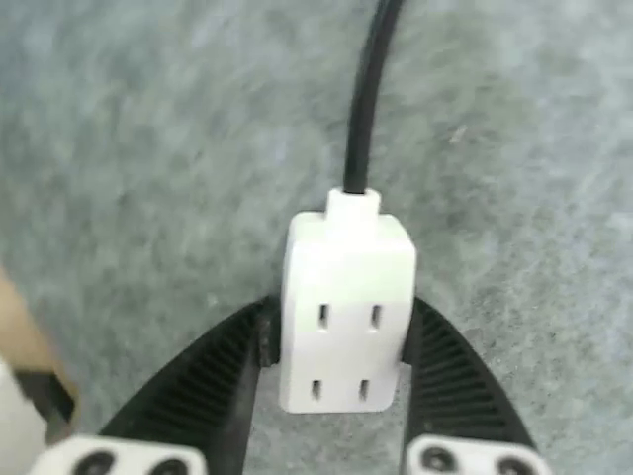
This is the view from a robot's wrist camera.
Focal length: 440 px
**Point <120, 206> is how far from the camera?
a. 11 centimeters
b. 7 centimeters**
a

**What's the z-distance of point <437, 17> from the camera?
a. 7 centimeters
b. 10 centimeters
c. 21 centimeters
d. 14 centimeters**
b

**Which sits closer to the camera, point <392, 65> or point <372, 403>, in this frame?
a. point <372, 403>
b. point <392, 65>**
b

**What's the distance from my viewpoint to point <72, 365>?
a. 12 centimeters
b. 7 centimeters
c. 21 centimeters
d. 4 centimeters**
a

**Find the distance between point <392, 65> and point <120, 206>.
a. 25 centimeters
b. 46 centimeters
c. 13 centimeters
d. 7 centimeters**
d

